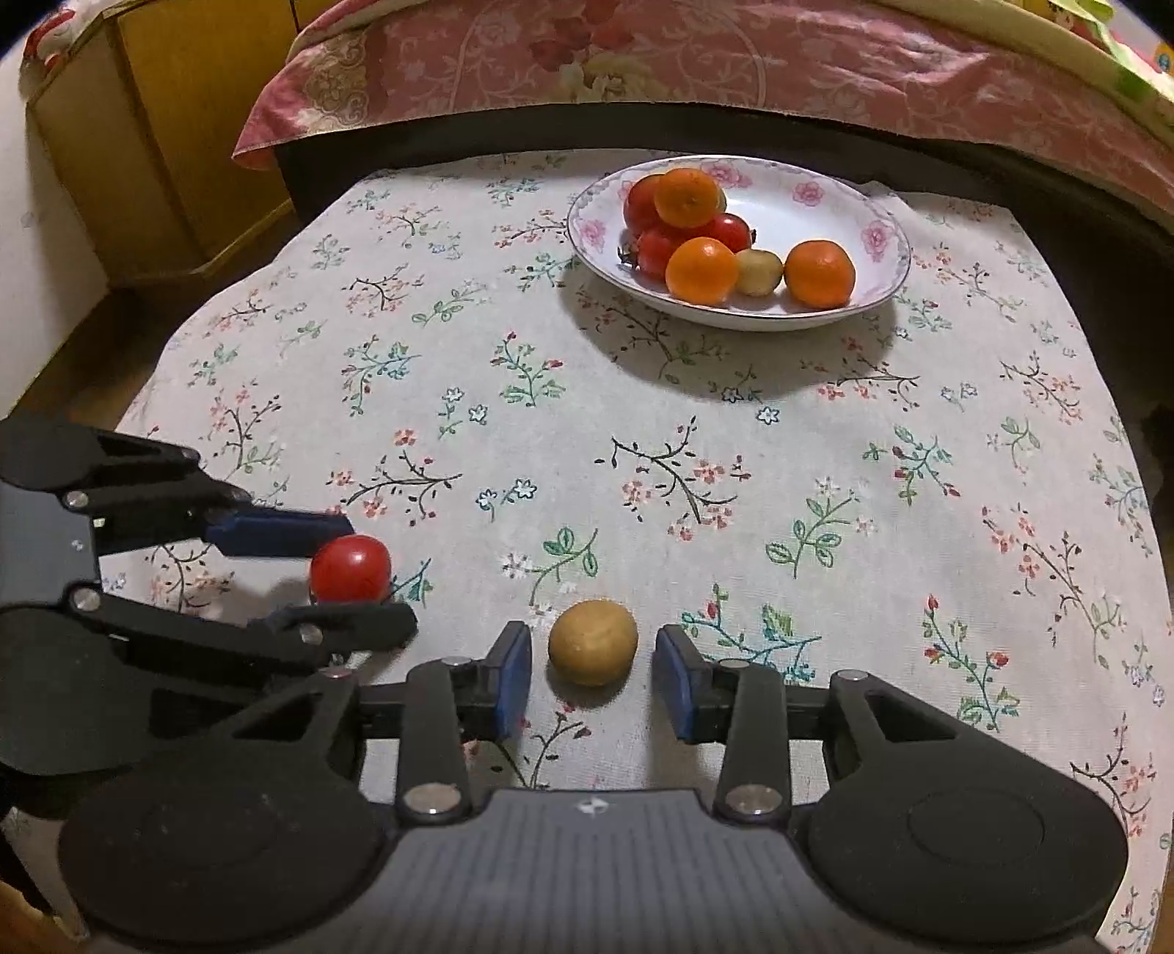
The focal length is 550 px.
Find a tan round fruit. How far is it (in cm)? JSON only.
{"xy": [593, 637], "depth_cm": 13.4}
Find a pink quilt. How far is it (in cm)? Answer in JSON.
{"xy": [588, 57], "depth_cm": 30.0}
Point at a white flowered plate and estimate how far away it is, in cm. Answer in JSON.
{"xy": [789, 203], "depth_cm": 28.3}
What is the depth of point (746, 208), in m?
0.291
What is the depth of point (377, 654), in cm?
17.2
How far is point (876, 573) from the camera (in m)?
0.171
